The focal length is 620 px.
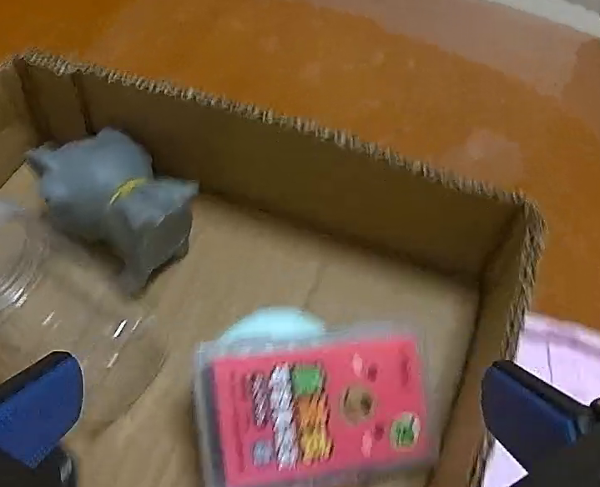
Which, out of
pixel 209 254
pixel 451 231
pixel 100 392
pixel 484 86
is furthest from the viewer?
pixel 484 86

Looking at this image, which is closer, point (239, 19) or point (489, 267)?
point (489, 267)

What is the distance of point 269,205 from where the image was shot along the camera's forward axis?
29.4cm

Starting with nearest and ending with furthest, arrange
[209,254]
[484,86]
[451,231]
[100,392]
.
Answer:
1. [100,392]
2. [451,231]
3. [209,254]
4. [484,86]

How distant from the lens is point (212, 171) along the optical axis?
0.291m

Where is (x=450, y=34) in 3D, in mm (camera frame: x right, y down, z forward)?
(107, -147, 414)

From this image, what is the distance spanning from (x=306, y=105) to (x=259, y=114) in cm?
11.5

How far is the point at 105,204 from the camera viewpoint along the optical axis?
252 mm

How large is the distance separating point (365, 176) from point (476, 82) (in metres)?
0.174

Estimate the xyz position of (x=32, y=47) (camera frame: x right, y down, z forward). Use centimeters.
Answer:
(-18.4, -13.4, 38.5)

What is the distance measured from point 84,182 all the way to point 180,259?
0.191ft

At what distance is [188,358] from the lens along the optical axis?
0.257 metres

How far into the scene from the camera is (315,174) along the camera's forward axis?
0.875ft

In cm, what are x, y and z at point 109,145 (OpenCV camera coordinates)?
(-8.5, -4.3, 26.5)

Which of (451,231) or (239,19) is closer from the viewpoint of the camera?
(451,231)

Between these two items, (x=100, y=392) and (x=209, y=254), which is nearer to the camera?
(x=100, y=392)

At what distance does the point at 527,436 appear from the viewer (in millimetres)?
112

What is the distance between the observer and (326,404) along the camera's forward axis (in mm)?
214

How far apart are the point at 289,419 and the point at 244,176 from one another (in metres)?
0.121

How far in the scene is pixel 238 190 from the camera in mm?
294

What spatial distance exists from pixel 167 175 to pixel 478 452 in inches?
7.97

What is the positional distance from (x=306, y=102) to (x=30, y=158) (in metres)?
0.171

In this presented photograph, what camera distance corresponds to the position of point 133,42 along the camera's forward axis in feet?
1.278
